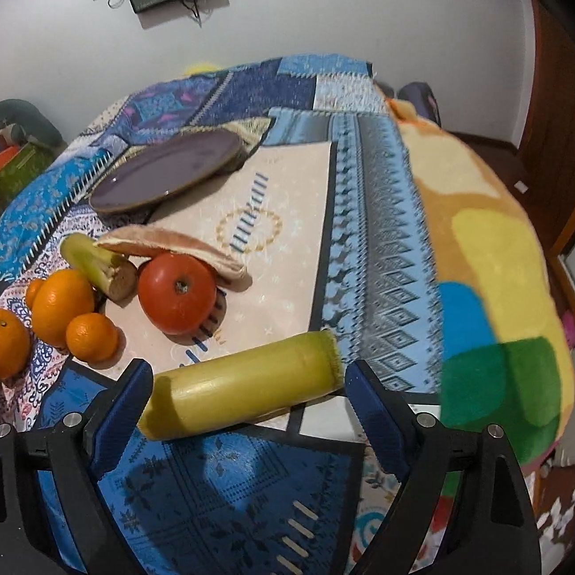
Compared with 0.07m, is the red tomato at (x=175, y=286) wider? Answer in JSON.
Answer:
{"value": false}
To get to the red tomato at (x=175, y=286), does the dark purple plate at (x=162, y=170) need to travel up or down in the frame? Answer in JSON.
Answer:
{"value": "down"}
Picture the camera frozen in place: which way must the red tomato at (x=175, y=286) move to reach the horizontal centre of the image? Answer in JSON.
Answer:
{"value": "right"}
